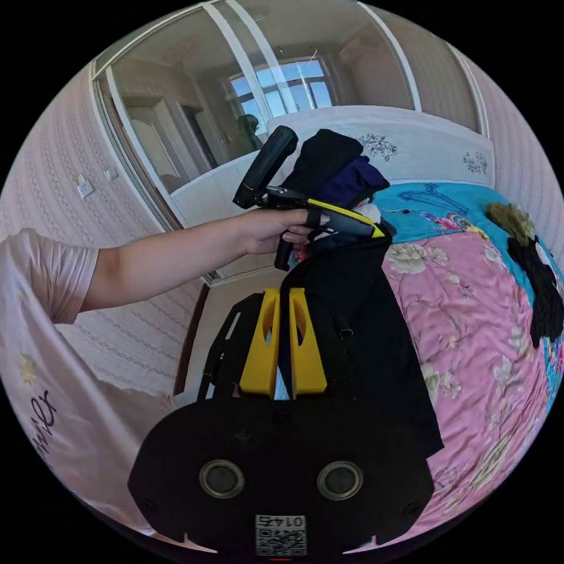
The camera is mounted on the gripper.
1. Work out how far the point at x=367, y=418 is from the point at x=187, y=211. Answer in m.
About 1.186 meters.
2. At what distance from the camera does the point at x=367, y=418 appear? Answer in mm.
About 40 millimeters.
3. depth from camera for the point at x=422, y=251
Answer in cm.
About 41.6 centimeters.
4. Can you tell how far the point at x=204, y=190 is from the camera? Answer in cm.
About 80.9 centimeters.
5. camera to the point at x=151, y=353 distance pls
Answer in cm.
About 69.7 centimeters.
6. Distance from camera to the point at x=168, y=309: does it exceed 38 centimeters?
Yes.
